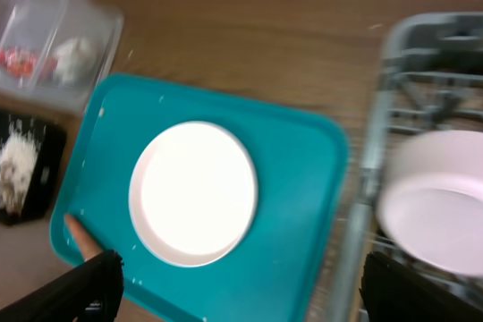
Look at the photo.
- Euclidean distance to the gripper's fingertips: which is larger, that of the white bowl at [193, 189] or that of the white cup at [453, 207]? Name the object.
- The white bowl.
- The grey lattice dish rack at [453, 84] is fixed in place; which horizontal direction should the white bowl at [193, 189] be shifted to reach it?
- Right.
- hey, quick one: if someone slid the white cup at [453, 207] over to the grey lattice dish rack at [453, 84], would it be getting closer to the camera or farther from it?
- Farther.
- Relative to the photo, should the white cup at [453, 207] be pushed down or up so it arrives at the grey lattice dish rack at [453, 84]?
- Up.
